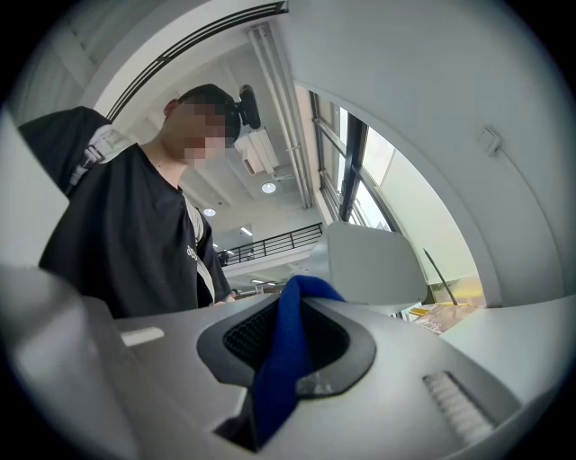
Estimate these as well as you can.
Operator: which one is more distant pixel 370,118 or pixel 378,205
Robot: Pixel 378,205
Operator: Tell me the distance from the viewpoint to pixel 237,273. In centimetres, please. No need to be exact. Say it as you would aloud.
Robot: Five hundred twenty-nine centimetres
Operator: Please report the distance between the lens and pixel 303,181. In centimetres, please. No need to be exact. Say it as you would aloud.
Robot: Four hundred eighty-one centimetres
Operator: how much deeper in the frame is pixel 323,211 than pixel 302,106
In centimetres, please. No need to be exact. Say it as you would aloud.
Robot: Two hundred twenty-five centimetres
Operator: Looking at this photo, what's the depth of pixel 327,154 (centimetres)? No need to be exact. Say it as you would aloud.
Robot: Three hundred twenty centimetres
